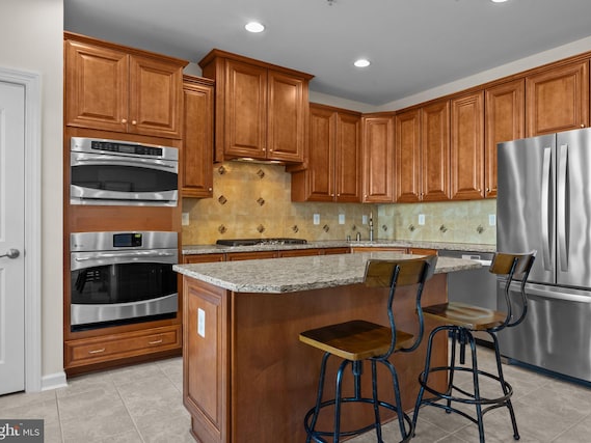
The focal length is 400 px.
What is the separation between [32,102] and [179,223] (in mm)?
1310

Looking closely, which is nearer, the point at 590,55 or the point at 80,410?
the point at 80,410

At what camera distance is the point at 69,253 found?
289 centimetres

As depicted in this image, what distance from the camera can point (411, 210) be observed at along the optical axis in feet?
16.6

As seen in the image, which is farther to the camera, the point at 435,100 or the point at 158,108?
the point at 435,100

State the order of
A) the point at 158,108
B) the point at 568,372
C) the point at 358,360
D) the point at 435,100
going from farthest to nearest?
the point at 435,100
the point at 158,108
the point at 568,372
the point at 358,360

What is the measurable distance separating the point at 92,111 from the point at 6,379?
1938mm

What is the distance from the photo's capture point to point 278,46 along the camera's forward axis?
141 inches

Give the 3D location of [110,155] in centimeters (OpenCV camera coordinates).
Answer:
(-140, -50, 304)

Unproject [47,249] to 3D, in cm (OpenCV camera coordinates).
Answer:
(-171, 19, 278)

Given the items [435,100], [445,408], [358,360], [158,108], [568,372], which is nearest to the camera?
[358,360]

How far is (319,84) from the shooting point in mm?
4589

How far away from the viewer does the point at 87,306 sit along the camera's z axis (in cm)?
295

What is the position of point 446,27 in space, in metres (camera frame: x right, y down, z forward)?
(1.23, -1.58, 3.20)

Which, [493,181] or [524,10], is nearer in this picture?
[524,10]

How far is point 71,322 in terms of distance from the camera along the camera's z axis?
114 inches

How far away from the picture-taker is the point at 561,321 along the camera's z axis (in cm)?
285

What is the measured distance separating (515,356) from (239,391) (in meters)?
2.45

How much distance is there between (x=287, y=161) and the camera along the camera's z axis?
4237 mm

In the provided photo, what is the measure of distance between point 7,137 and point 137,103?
0.92 meters

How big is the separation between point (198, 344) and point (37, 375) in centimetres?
150

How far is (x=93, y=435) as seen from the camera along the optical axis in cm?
216

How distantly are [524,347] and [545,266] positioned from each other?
0.66 m
